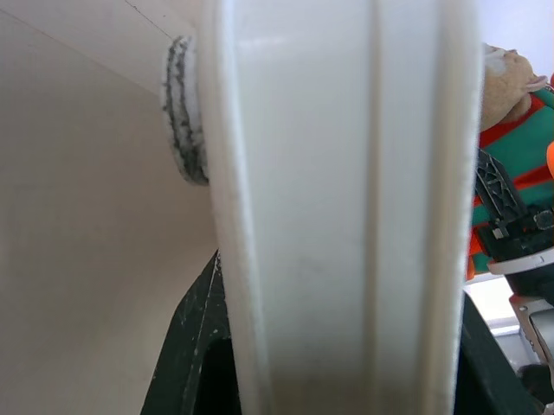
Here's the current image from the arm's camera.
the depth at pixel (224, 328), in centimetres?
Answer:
~6.3 cm.
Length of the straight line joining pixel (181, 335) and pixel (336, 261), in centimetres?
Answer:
~3.2 cm.
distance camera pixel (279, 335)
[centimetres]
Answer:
~5.7 cm.
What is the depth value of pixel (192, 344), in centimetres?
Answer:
~6.2 cm.
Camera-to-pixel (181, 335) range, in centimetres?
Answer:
~6.3 cm.
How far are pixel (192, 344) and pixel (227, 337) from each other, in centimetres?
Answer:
~0.6 cm.
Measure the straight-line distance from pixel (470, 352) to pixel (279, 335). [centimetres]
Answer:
~3.7 cm.
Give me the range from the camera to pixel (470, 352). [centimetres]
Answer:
~6.3 cm.
